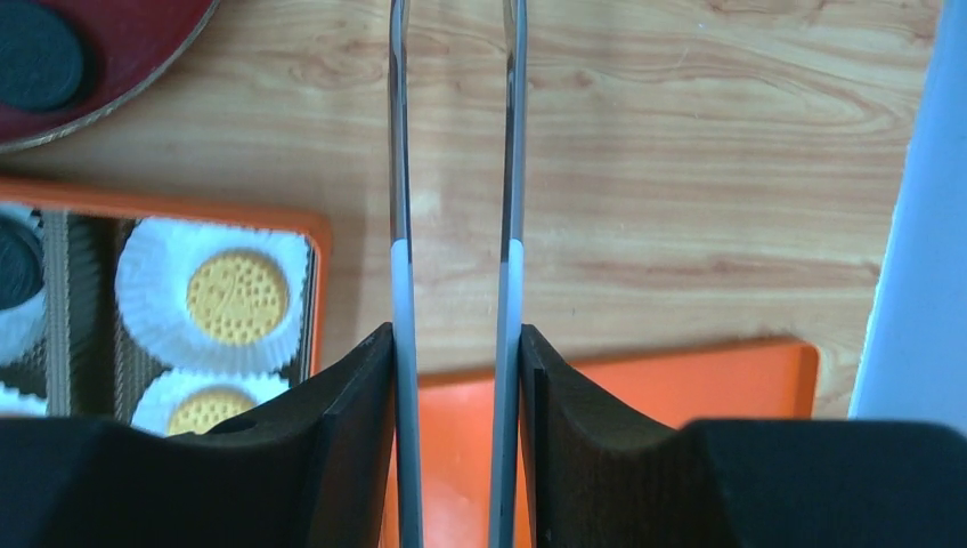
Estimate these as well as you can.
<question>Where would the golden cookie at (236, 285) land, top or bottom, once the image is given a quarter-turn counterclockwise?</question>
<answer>Bottom.</answer>
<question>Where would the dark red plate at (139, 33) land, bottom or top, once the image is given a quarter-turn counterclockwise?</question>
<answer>Bottom.</answer>
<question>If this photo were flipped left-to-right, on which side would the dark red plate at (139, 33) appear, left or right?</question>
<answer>Right.</answer>
